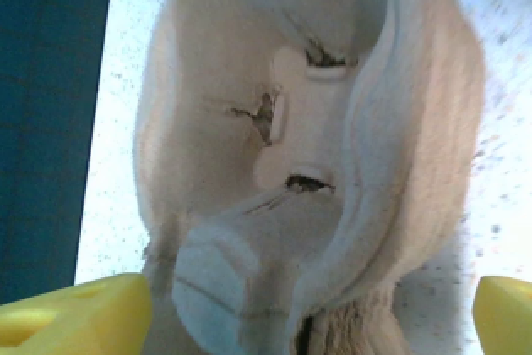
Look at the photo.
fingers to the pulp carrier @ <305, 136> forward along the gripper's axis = 0.06 meters
